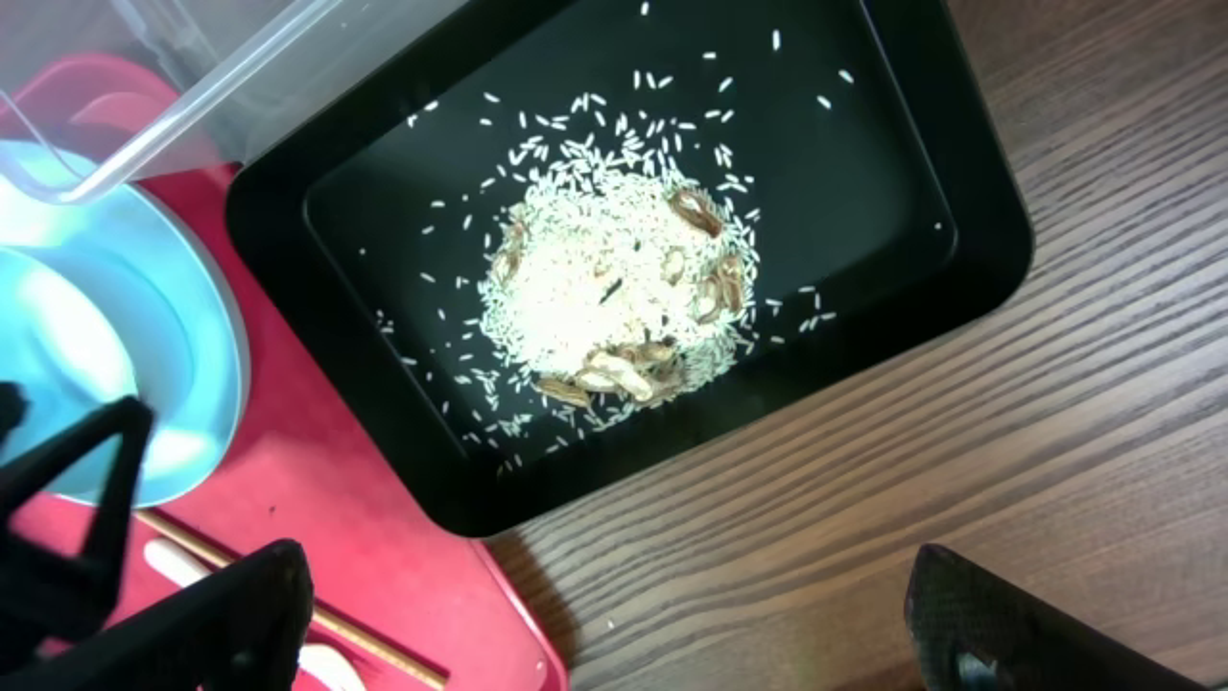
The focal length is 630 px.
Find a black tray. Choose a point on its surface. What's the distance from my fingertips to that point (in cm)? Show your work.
Where the fingertips would meet: pixel (606, 573), depth ~ 9.5 cm
Black tray: pixel (893, 227), depth ~ 25.7 cm
Ahead = object depth - fingertip depth = 25.7 - 9.5 = 16.2 cm
Right of the fingertips ~ 11.8 cm
Down from the fingertips ~ -8.3 cm
Straight-line distance = sqrt(ahead**2 + right**2 + down**2) = sqrt(16.2**2 + 11.8**2 + (-8.3)**2) = 21.7 cm
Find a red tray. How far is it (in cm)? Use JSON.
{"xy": [304, 486], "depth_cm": 33.4}
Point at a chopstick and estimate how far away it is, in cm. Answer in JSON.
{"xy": [327, 617], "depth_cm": 35.9}
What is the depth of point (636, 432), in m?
0.29
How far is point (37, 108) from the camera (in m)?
0.27
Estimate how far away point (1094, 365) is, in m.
0.27
